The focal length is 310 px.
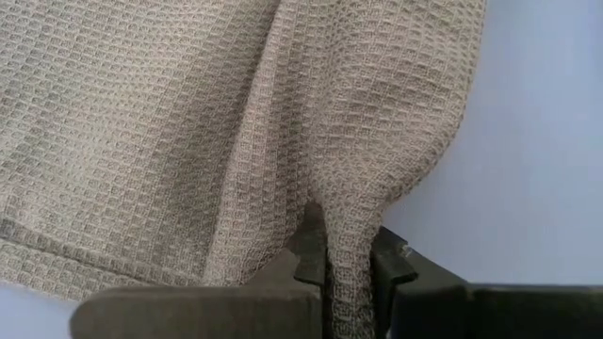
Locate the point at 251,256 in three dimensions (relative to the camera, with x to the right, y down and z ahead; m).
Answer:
(-0.017, 0.027, 0.098)

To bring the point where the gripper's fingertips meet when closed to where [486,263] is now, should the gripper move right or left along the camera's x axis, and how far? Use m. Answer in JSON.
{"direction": "right", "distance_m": 0.057}

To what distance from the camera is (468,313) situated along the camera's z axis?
0.035m

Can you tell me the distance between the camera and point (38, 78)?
0.107 metres

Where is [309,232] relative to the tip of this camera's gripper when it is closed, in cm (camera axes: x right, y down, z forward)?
(-0.9, -0.3, -2.7)

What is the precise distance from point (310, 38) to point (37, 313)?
12.4 centimetres

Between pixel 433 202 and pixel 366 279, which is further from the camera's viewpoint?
pixel 433 202

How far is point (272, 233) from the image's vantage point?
99mm

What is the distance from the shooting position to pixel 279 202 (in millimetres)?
100

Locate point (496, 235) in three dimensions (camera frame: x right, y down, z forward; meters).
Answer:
(0.071, 0.024, 0.113)

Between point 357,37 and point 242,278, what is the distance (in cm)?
8.5

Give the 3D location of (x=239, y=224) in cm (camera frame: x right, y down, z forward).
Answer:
(-2.1, 1.7, 9.9)

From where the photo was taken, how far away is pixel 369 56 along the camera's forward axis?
0.309 feet

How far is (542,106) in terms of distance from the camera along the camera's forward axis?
12.3 centimetres

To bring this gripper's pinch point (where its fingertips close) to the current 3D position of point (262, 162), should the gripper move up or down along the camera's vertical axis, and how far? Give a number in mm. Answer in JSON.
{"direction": "up", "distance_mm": 22}

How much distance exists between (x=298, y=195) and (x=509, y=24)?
11.6 centimetres

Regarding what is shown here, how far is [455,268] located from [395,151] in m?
0.054

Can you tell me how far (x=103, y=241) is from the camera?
0.098 metres

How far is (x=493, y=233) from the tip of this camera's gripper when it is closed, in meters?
0.060

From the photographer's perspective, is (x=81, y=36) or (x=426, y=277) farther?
(x=81, y=36)

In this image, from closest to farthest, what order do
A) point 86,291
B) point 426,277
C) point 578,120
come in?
1. point 426,277
2. point 86,291
3. point 578,120

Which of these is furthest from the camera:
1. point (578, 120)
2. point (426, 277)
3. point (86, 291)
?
point (578, 120)

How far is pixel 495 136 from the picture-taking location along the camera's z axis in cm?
11.8

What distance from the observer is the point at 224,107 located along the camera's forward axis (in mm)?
108

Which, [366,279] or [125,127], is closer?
[366,279]

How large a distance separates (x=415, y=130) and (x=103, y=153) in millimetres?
101

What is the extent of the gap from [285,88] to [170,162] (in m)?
0.046
